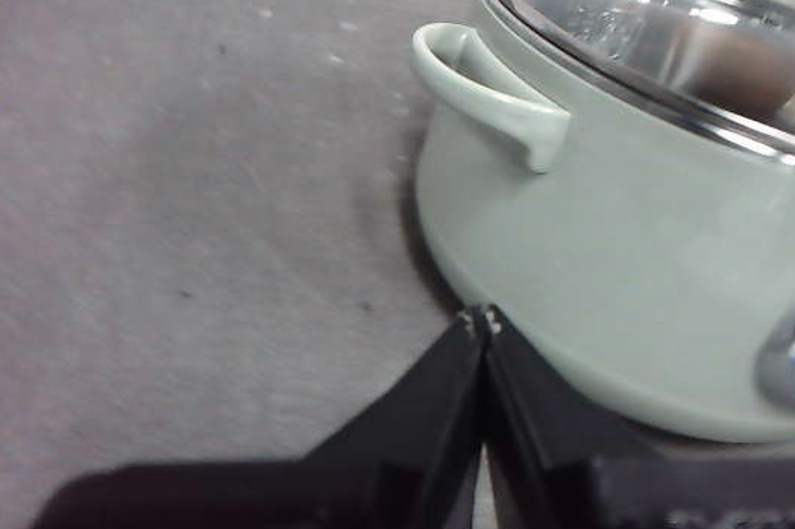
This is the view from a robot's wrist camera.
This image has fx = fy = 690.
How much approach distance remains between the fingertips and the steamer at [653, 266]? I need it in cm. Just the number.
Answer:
9.0
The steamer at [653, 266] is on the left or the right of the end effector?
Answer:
right
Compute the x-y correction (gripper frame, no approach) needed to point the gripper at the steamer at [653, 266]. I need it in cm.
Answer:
5.7 right and 3.2 down
